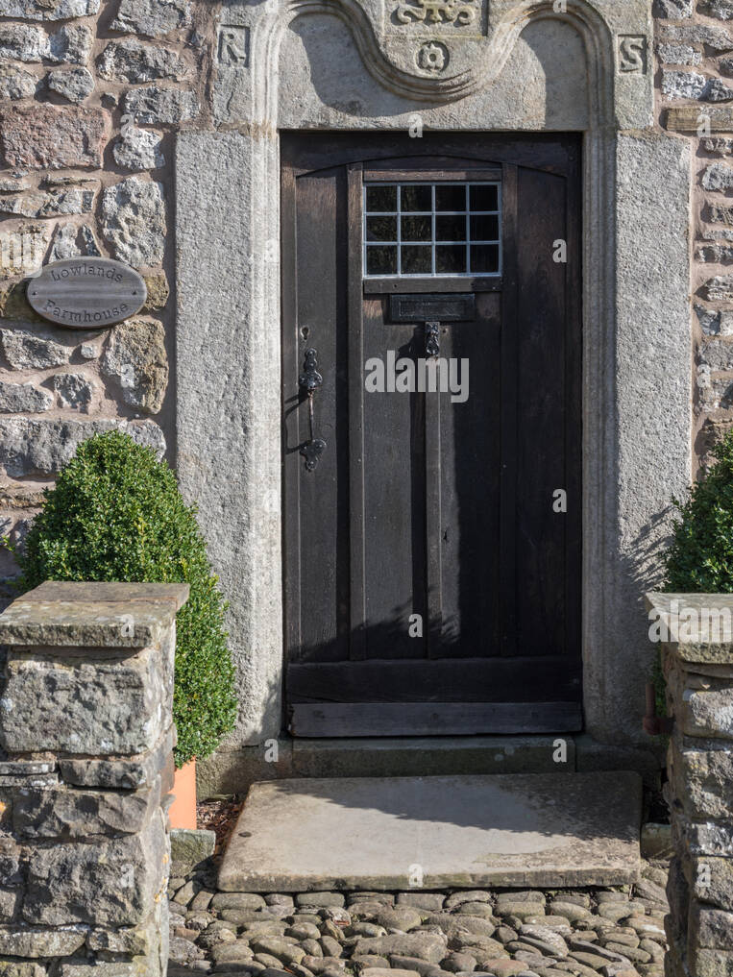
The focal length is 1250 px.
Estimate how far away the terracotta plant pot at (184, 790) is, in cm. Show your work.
Endpoints: (184, 764), (184, 829)
Actual size: about 21.6 cm
Apparent size = 829 - 764 = 65 px
Distance = focal length * actual size / apparent size = 1250 * 21.6 / 65 = 415.4 cm
